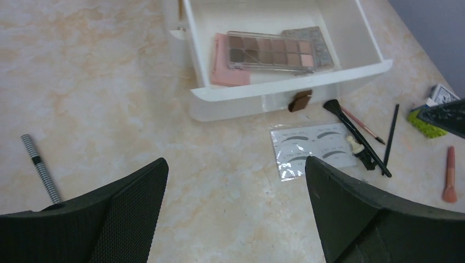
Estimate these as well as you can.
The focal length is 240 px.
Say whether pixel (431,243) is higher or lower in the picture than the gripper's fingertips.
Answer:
lower
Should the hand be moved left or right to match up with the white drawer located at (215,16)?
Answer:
left
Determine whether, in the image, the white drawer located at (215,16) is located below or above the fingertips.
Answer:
above
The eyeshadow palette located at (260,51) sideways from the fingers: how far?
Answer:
0.03 m to the right
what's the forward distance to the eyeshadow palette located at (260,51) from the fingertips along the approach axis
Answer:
0.21 m
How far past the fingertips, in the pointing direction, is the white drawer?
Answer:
0.27 m
